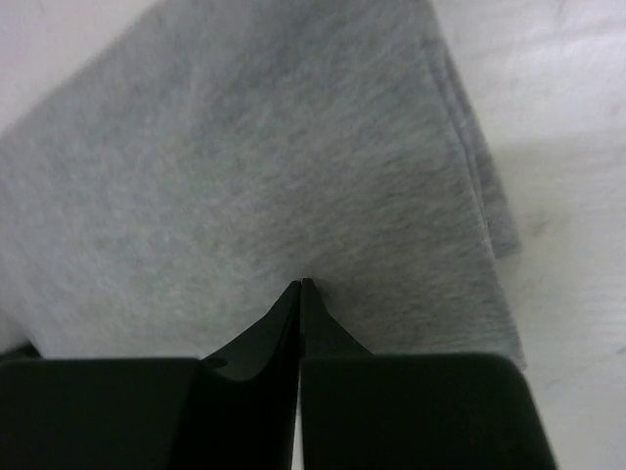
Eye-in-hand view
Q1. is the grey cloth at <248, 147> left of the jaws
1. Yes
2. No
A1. 1

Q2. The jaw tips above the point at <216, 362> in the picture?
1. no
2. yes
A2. 2

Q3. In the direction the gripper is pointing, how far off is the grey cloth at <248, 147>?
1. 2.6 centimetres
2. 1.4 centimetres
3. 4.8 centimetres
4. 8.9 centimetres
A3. 3

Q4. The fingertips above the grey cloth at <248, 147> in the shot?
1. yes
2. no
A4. 2

